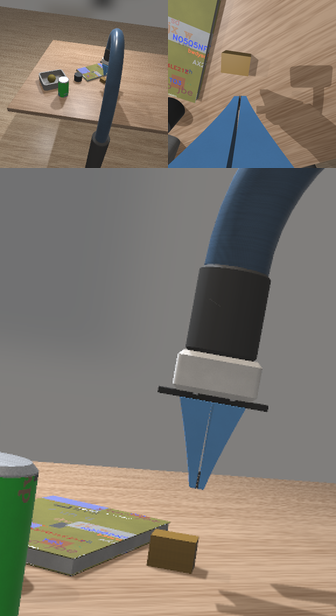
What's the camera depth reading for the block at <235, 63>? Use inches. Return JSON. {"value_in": 6.3}
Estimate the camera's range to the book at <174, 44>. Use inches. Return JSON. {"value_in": 6.4}
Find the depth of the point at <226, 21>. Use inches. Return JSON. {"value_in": 6.4}
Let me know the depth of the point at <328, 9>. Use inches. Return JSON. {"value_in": 6.3}
